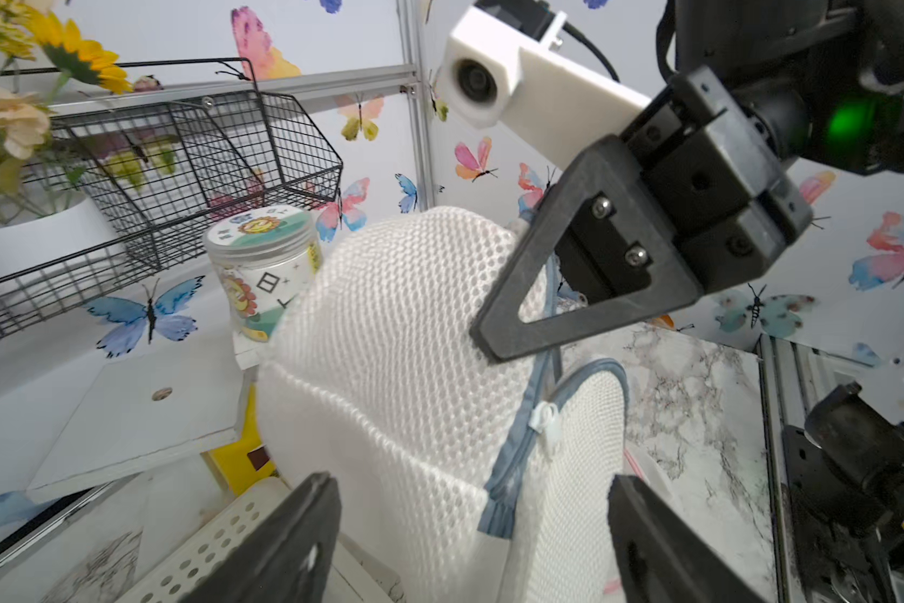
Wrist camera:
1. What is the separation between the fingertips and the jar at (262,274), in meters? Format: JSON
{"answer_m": 0.258}
